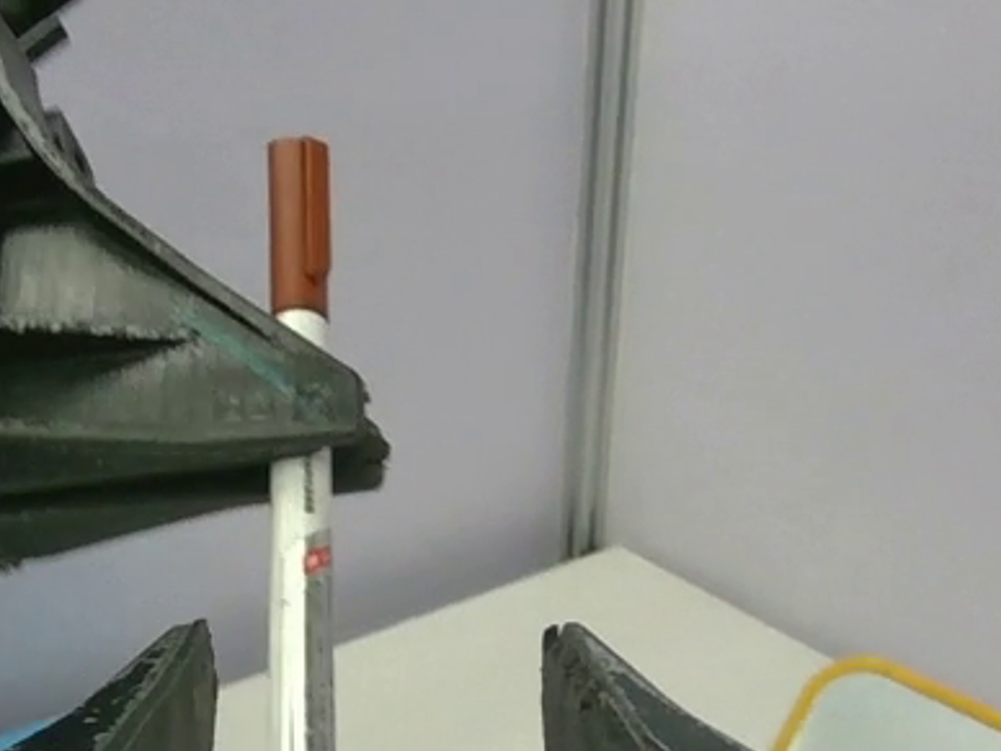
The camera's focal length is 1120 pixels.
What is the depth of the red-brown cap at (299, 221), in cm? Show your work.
True size ≈ 3.2 cm
Edge pixels: (299, 138), (299, 308)
Size in pixels = 308 − 138 = 170 px
Distance from the camera = focal length × true size / size in pixels = 1120 × 3.2 / 170 = 21.1 cm
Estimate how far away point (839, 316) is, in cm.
79.8
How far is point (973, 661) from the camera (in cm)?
78.0
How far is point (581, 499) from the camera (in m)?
1.055
